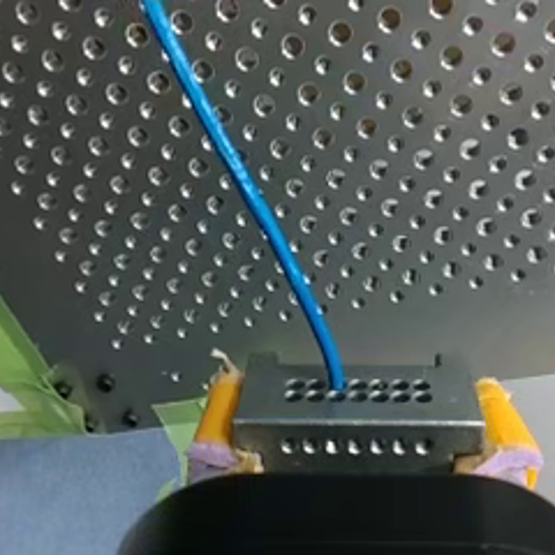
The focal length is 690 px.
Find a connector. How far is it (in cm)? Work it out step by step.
Position in the image: (354, 438)
Edge pixels: (237, 412), (482, 416)
Size in pixels = √((482 - 237)² + (416 - 412)²) = 245 px
True size ≈ 4.0 cm
Depth = focal length × true size / size in pixels = 690 × 4.0 / 245 = 11.3 cm
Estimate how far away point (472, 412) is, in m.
0.11
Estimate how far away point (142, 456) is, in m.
0.57
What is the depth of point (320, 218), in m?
0.33
